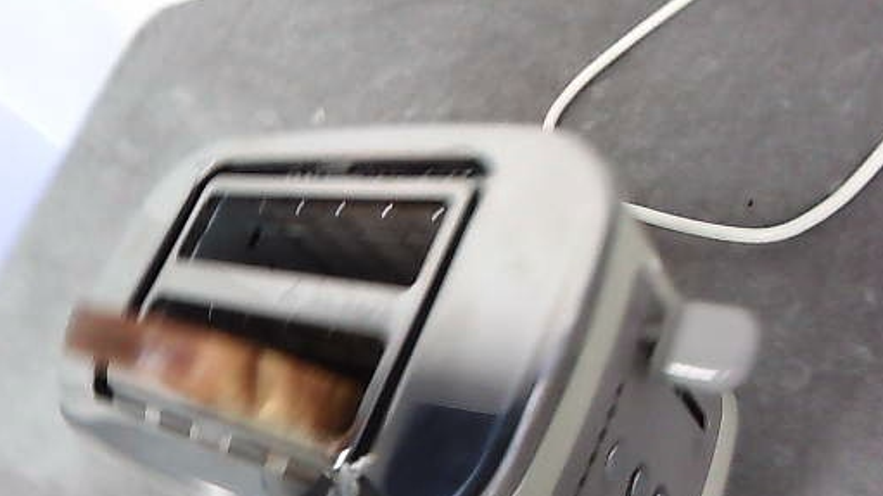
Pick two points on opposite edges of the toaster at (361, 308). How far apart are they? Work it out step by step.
Real span: about 29.1 cm
Edge pixels: (135, 218), (730, 457)
Span in the image = sqrt((730 - 135)^2 + (457 - 218)^2) = 641 px
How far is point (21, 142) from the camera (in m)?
1.546
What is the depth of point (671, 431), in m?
0.276
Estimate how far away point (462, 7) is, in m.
0.630
